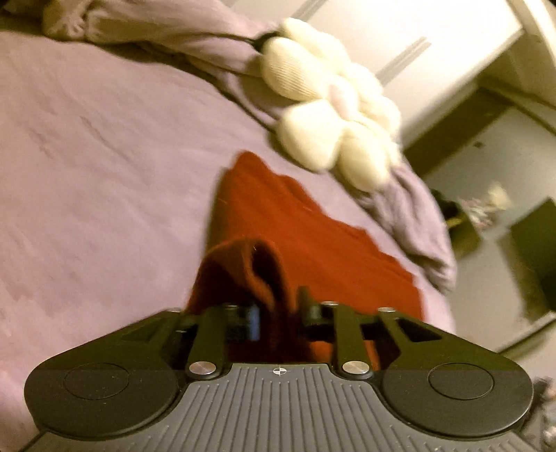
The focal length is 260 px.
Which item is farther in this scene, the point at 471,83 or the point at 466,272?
the point at 471,83

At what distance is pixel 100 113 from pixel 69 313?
0.276m

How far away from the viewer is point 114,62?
0.348 m

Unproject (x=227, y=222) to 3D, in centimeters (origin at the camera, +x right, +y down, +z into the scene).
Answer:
(-6.0, -1.0, 29.6)

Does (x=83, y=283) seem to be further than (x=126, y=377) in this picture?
Yes

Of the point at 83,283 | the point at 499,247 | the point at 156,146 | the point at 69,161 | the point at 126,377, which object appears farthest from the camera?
the point at 499,247

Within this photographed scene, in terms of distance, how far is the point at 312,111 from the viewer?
0.545 meters

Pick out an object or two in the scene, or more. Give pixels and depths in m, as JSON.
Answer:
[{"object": "rumpled mauve blanket", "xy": [410, 216], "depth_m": 0.660}, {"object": "cream flower-shaped cushion", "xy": [330, 104], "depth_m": 0.601}, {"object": "red knit garment", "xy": [295, 226], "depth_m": 0.358}, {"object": "mauve bedsheet", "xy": [104, 156], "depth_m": 0.254}]

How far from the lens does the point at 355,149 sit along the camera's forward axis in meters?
0.601

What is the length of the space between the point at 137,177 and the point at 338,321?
28.6cm

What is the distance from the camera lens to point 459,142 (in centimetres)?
254.1

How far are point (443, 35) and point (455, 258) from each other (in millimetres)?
1922

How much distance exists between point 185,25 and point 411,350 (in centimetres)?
59.7

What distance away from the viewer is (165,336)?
0.074m

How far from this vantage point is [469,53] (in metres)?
1.292

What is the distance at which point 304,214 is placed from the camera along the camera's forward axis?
0.393 metres

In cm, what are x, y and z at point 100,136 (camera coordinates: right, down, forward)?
(-23.1, -12.1, 26.1)

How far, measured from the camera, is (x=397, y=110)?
2.481 ft
